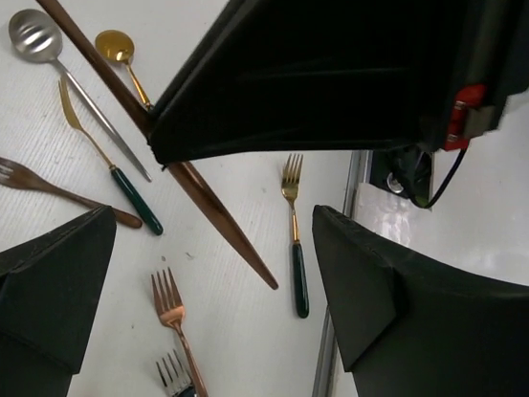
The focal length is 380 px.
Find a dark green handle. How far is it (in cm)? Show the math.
Location: (144, 212)
Endpoints: (111, 166), (160, 234)
Apparent size = √((160 − 111)² + (234 − 166)²) = 84 px
Real size ≈ 8.4 cm
Distance = focal length × real size ÷ apparent size = 380 × 8.4 ÷ 84 = 38.0 cm
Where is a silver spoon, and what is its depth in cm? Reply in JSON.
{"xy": [34, 33], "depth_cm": 37.1}
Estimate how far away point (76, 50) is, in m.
0.40
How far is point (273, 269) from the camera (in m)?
0.43
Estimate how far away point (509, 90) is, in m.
0.09
